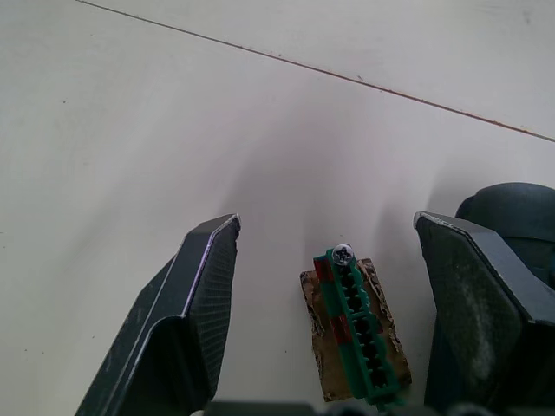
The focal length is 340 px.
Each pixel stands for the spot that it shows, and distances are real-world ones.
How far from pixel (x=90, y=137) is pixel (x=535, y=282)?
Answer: 159 millimeters
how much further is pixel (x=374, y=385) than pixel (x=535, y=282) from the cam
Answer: 26 millimeters
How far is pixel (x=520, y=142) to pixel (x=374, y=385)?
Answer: 120 millimeters
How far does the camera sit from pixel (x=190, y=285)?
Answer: 66 millimeters
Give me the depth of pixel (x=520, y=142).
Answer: 142 millimeters
